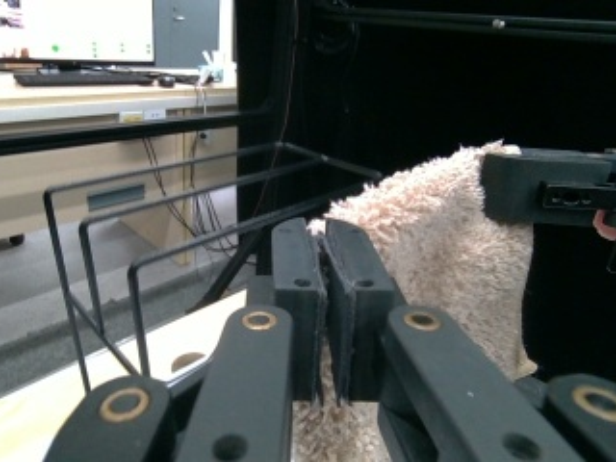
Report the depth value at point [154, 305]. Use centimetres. Approximately 150.4 centimetres
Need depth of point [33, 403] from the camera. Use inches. Approximately 16.3 inches
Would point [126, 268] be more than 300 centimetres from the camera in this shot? No
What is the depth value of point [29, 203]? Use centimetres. Approximately 121.4 centimetres
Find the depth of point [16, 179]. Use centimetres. Approximately 116.3 centimetres
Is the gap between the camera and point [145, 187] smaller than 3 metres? Yes
